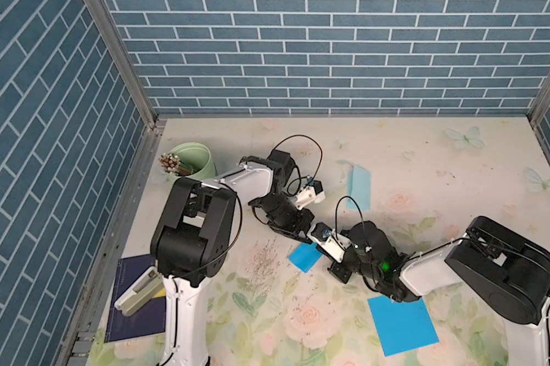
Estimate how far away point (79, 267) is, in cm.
92.1
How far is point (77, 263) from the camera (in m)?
0.916
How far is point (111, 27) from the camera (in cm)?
101.0
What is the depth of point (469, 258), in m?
0.545
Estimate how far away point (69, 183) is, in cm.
87.6
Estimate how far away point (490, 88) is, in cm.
119.8
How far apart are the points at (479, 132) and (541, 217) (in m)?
0.302
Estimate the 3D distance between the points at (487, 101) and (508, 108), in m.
0.085
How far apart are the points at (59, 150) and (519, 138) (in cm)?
119.0
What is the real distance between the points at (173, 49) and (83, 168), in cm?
38.0
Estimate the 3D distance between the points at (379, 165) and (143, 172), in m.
0.653
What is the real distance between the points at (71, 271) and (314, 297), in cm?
53.9
